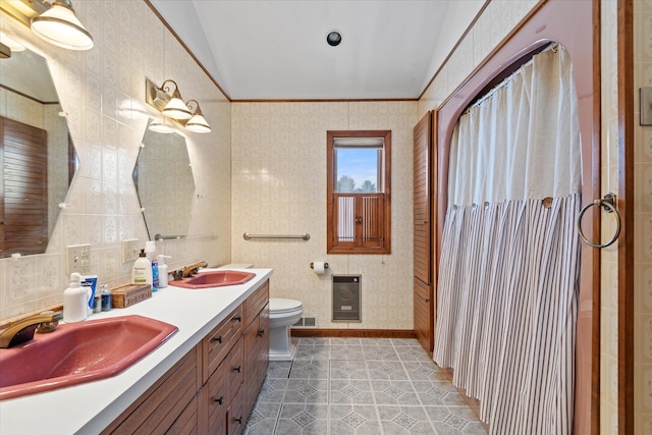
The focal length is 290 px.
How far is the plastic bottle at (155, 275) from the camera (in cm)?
148.0
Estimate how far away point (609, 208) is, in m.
0.867
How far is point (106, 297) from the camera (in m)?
1.145
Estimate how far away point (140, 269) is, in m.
1.385
